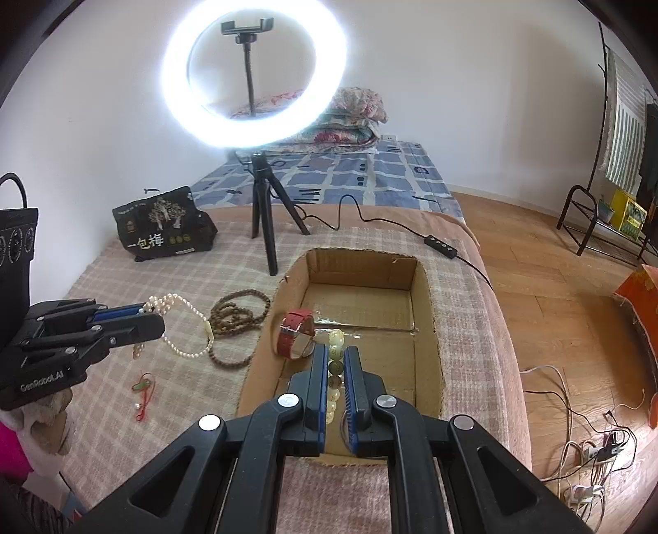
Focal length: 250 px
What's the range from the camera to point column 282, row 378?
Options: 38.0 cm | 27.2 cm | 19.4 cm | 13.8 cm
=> 27.2 cm
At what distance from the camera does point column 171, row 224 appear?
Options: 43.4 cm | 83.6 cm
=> 43.4 cm
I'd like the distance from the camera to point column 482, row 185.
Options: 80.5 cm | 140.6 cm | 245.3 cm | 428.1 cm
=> 140.6 cm
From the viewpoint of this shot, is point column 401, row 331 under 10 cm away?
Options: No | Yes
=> No
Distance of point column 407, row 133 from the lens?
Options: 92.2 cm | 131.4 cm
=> 131.4 cm
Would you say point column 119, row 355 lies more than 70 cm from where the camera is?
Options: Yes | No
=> No
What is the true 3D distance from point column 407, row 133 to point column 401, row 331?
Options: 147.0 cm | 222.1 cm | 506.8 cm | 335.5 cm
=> 147.0 cm
